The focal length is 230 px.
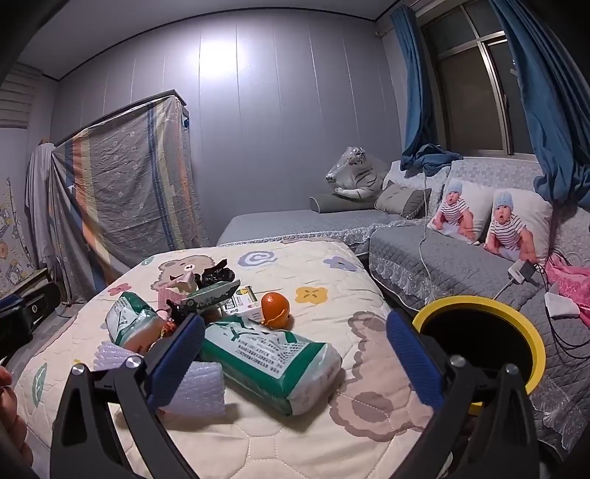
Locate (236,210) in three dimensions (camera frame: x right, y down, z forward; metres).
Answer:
(-0.574, -0.397, 2.155)

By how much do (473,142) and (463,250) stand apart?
4.415 ft

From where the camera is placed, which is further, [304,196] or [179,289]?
[304,196]

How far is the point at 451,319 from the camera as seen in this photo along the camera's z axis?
35.9 centimetres

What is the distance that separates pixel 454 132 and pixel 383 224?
1354mm

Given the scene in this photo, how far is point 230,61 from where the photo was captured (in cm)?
163.9

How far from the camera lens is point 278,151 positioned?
2.039 m

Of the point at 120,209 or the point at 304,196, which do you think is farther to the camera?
the point at 304,196

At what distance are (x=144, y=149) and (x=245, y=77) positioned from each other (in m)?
1.227

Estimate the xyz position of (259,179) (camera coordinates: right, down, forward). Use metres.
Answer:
(-0.350, -0.693, 2.096)

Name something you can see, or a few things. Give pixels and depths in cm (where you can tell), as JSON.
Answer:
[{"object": "quilt", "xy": [302, 435], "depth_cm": 15.6}, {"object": "foam sleeve", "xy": [199, 387], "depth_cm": 16.7}, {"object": "grey sofa", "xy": [443, 265], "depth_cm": 76.0}, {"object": "yellow-rimmed black bin", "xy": [483, 342]}]

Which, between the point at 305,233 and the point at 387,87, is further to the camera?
the point at 387,87

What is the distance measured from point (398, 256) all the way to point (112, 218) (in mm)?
2069

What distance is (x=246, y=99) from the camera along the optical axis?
5.947 ft

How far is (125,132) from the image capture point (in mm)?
1238

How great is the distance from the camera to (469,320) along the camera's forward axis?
1.132 ft

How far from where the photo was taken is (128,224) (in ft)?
4.768

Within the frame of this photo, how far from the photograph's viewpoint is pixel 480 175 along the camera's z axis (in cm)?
103.3
